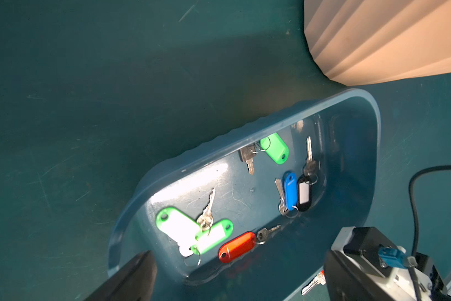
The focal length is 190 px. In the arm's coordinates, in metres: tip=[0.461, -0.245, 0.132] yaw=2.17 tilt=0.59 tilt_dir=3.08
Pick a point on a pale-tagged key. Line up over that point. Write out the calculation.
Pale-tagged key: at (205, 220)
Going straight down, the gripper lands at: (199, 194)
Gap right in the image: about 0.006 m
Gap up in the image: about -0.026 m
Image right, in the arm's axes = (cos(yaw), sin(yaw)) = (cos(2.17), sin(2.17)) = (-0.564, 0.826)
Image up, in the arm's axes = (-sin(yaw), cos(yaw)) = (-0.826, -0.564)
Move = gap right * image right + gap up * image up = 0.006 * (-0.564, 0.826) + (-0.026) * (-0.826, -0.564) = (0.018, 0.020) m
Target = tip + move = (0.461, -0.245) + (0.018, 0.020) = (0.479, -0.225) m
Distance to move = sqrt(0.018^2 + 0.020^2) = 0.027 m
Lined up already (within 0.02 m)? 0.027 >= 0.02, so no
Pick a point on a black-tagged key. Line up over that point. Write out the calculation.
Black-tagged key: at (304, 187)
Going straight down, the gripper lands at: (199, 194)
Gap right in the image: about 0.138 m
Gap up in the image: about -0.003 m
Image right, in the arm's axes = (cos(yaw), sin(yaw)) = (cos(2.17), sin(2.17)) = (-0.564, 0.826)
Image up, in the arm's axes = (-sin(yaw), cos(yaw)) = (-0.826, -0.564)
Move = gap right * image right + gap up * image up = 0.138 * (-0.564, 0.826) + (-0.003) * (-0.826, -0.564) = (-0.075, 0.116) m
Target = tip + move = (0.461, -0.245) + (-0.075, 0.116) = (0.386, -0.129) m
Distance to move = sqrt((-0.075)^2 + 0.116^2) = 0.138 m
Lined up already (within 0.02 m)? 0.138 >= 0.02, so no
